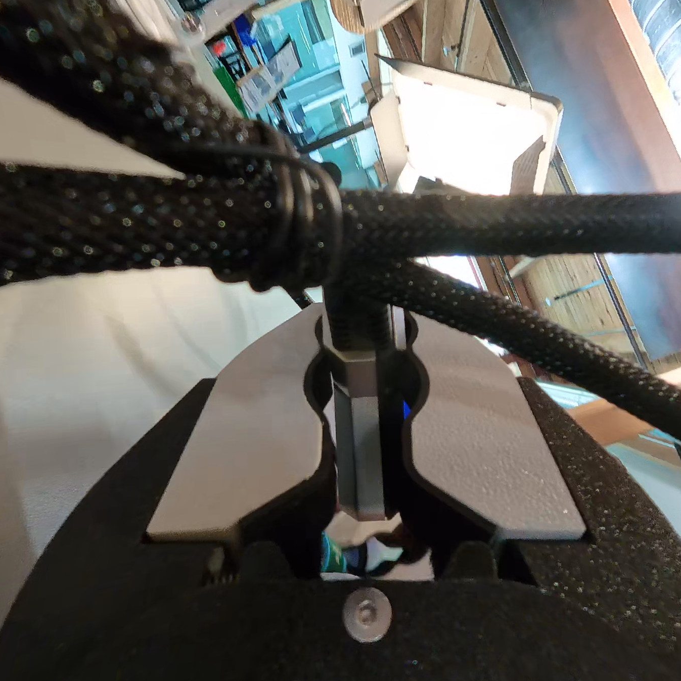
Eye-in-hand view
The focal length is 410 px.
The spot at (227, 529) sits 2.5 inches from the camera.
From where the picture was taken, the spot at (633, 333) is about 129.8 inches away.
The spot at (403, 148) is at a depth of 29.8 inches.
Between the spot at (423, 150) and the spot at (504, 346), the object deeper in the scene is the spot at (423, 150).
